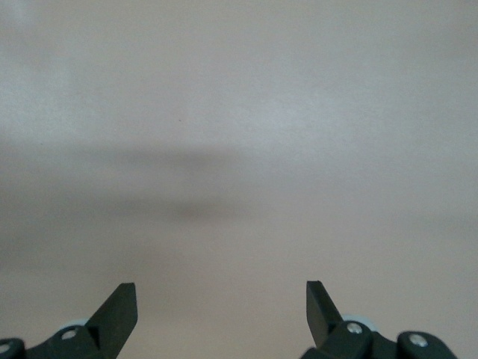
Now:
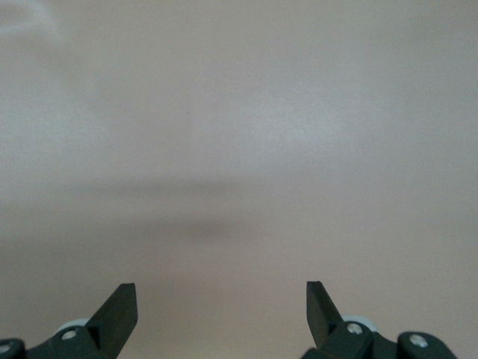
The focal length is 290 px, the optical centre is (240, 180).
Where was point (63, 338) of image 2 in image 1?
on the gripper
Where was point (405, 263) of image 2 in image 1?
[418, 307]
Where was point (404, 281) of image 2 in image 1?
[414, 327]
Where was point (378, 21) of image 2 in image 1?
[413, 29]
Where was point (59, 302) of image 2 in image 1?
[19, 332]
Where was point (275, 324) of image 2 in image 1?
out of view
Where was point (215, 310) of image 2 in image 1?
[201, 347]
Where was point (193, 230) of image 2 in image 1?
[180, 259]
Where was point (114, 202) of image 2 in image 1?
[88, 222]
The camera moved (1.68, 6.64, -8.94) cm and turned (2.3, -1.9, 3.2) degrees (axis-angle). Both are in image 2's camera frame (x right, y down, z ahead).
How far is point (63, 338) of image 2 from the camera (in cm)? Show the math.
Match in image 1: it moves with the camera, so can't triangulate
Estimated depth ~ 10.1 cm
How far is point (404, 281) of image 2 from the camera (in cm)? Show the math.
Match in image 1: (414, 327)
Lens distortion: small
Without the rotation = (414, 327) rotated by (-2.3, 1.9, -3.2) degrees = (440, 335)
Disparity in y = 335 - 281 = 54 px
Pixels from centre = 335 - 180 = 155 px
Depth = (focal length * move down - pixels from centre * move ahead) / disparity = (290 * 6.64 - 155 * (-8.94)) / 54 = (1925.6 - (-1385.7)) / 54 = 3311.3 / 54 = 61.3 cm
